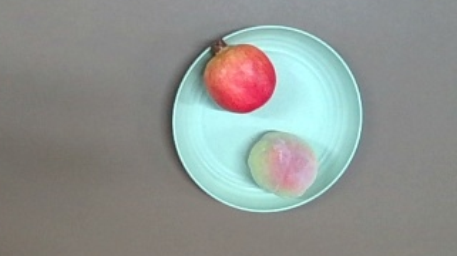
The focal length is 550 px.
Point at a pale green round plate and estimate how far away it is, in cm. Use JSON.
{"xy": [313, 105], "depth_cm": 66.4}
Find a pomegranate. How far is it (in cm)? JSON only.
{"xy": [238, 77], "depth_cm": 59.3}
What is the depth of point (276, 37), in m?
0.650
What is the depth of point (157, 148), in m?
0.676
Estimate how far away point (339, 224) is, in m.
0.694
